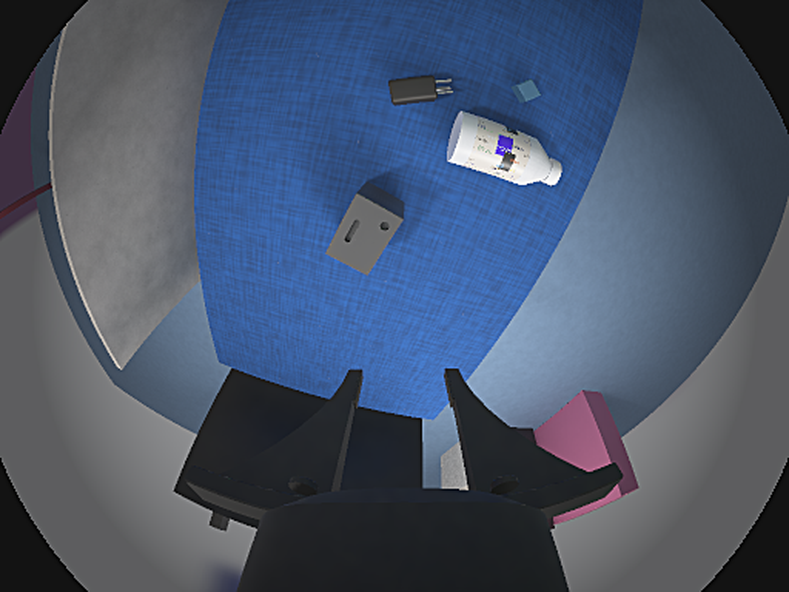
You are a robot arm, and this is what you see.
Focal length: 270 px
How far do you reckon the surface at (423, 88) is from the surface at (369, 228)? 15 cm
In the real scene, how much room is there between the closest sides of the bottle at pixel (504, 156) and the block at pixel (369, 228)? 7 cm
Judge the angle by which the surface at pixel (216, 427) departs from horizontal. 90 deg
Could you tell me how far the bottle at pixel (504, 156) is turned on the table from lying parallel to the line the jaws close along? 13 deg
